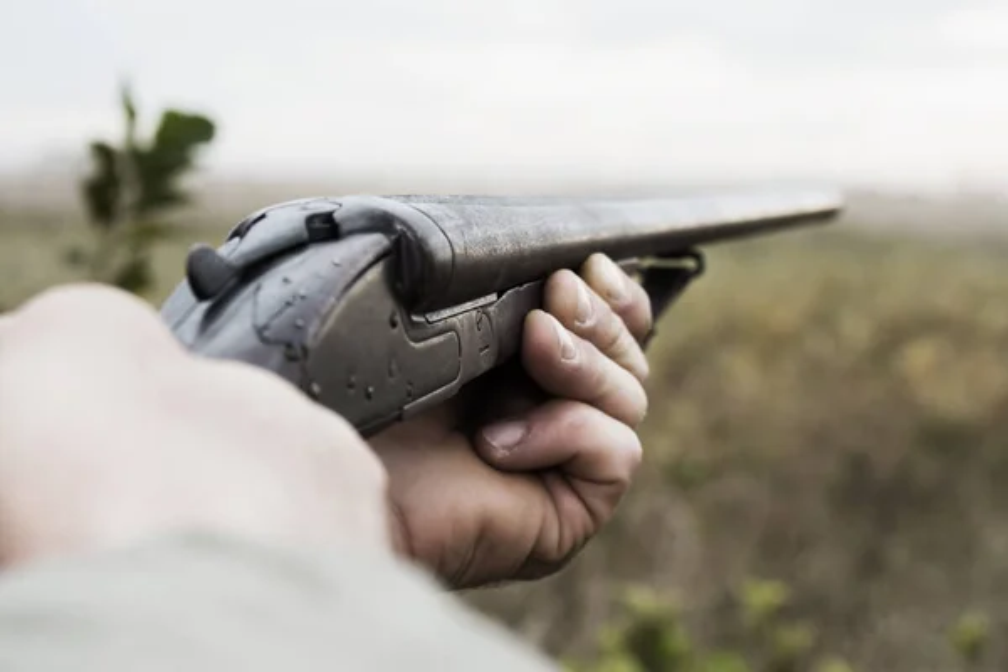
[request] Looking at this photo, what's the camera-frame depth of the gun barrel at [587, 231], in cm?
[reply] 93.8 centimeters
